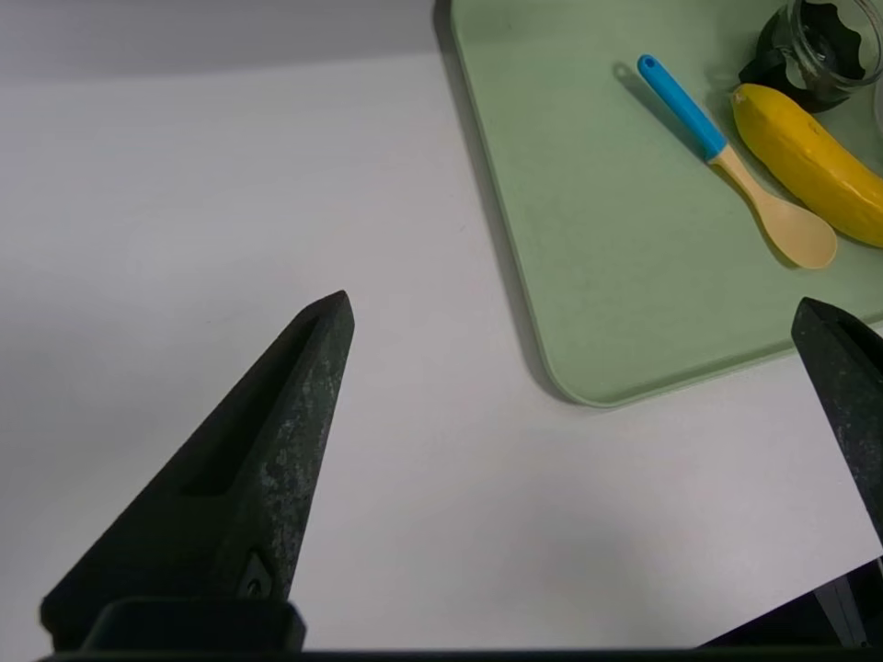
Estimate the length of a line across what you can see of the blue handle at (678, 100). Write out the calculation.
True size ≈ 7.6 cm
Opposite edges: (643, 55), (719, 153)
Apparent size = √((719 - 643)² + (153 - 55)²) = 124 px
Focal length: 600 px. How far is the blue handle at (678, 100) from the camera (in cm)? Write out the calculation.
Distance from the camera = focal length · true size / apparent size = 600 · 7.6 / 124 = 36.8 cm
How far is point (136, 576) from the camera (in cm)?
6.4
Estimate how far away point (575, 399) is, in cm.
32.1
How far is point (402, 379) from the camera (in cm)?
30.5
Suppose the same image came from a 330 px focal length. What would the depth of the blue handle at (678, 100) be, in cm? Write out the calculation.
Distance from the camera = focal length · true size / apparent size = 330 · 7.6 / 124 = 20.2 cm
